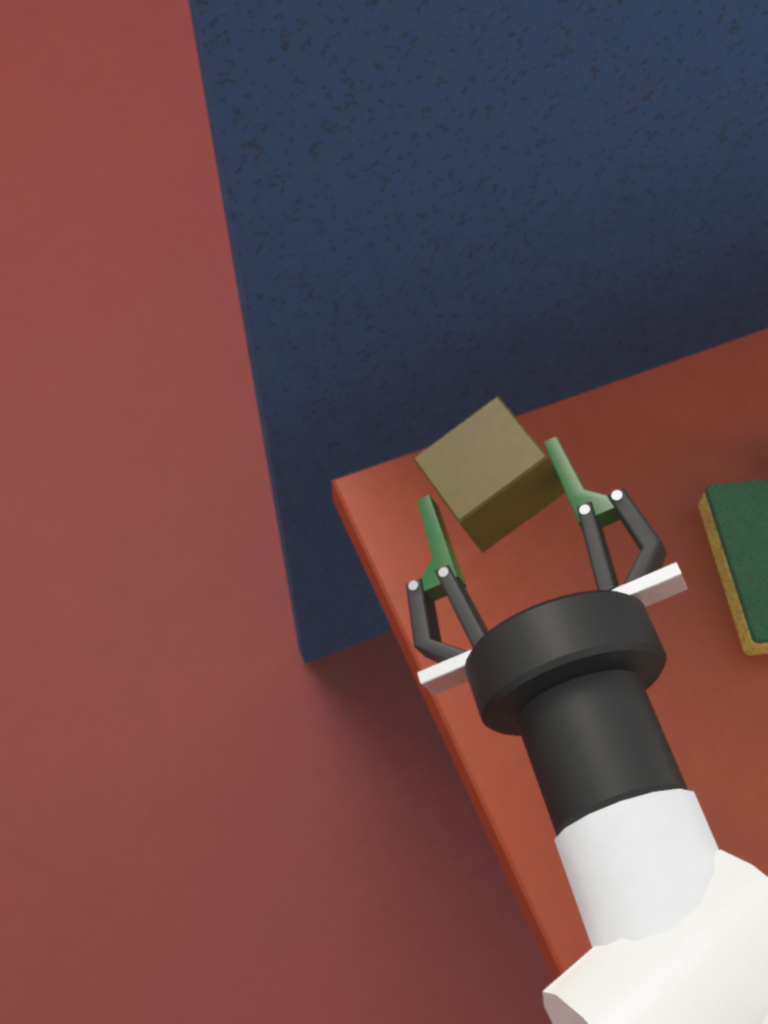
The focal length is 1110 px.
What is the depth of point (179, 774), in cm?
125.3
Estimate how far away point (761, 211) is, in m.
0.926
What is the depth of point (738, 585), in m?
0.674
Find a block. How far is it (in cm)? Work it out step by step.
Location: (490, 474)
Opposite edges: (457, 427), (526, 520)
Span in pixels = √((526 − 457)² + (520 − 427)²) = 116 px
Actual span ≈ 5.4 cm
Distance from the camera = focal length × actual span / span in pixels = 1110 × 5.4 / 116 = 51.7 cm
